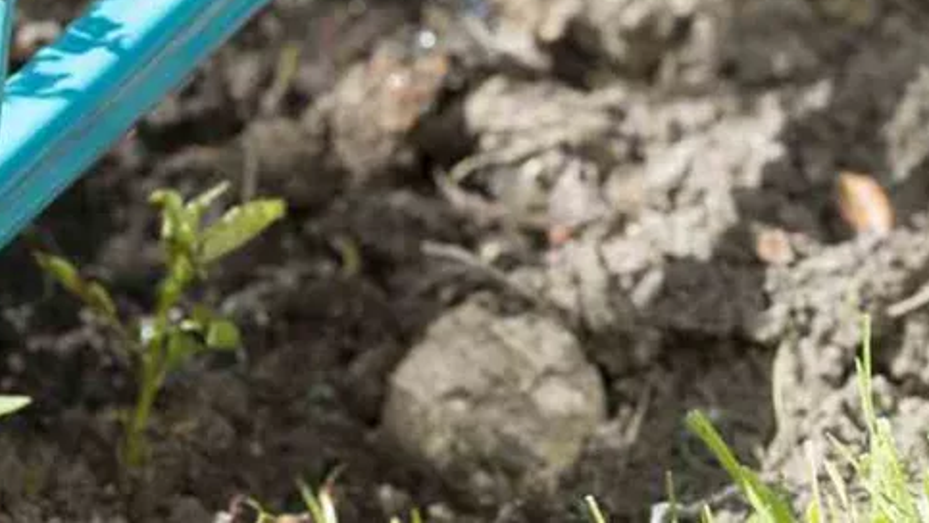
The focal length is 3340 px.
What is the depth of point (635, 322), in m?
0.575
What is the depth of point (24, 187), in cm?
50.8
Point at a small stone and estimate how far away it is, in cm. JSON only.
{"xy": [495, 400], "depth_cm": 56.1}
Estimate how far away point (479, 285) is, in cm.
58.6
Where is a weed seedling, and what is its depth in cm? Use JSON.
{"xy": [172, 298], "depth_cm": 54.8}
